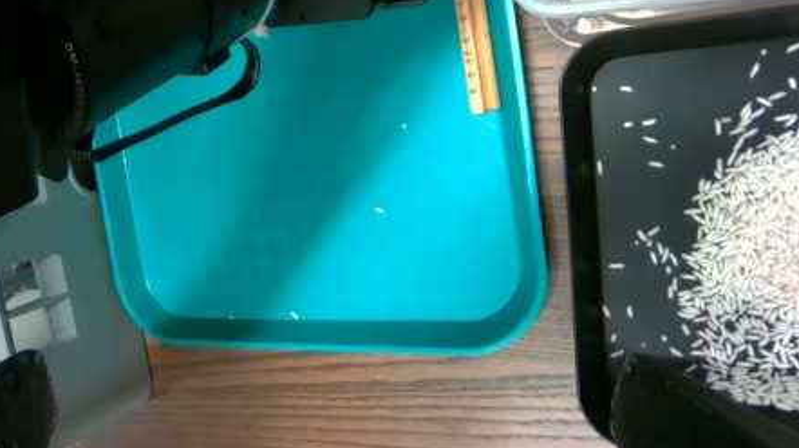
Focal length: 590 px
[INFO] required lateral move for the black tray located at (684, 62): right
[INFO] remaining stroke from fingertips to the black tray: 18.9 cm
